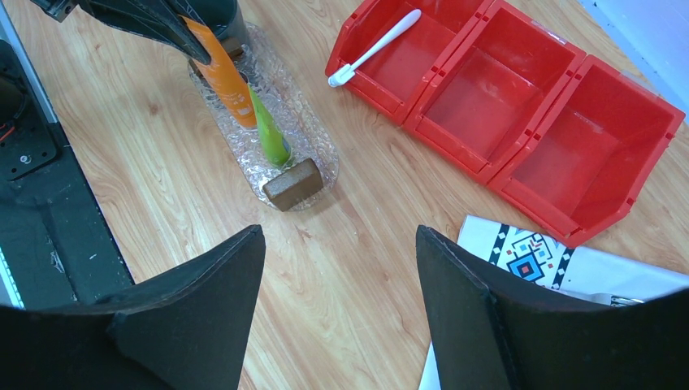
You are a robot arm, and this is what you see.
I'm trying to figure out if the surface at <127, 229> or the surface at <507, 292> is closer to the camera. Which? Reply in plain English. In the comparison between the surface at <127, 229> and the surface at <507, 292>, the closer to the camera is the surface at <507, 292>.
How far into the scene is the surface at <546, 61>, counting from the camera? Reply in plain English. The surface at <546, 61> is at a depth of 420 mm.
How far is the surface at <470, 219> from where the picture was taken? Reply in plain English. In this image, the depth of the surface at <470, 219> is roughly 413 mm.
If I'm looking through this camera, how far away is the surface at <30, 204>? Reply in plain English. The depth of the surface at <30, 204> is 431 mm.
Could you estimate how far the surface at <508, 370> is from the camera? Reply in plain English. From the viewpoint of this photo, the surface at <508, 370> is 66 mm away.
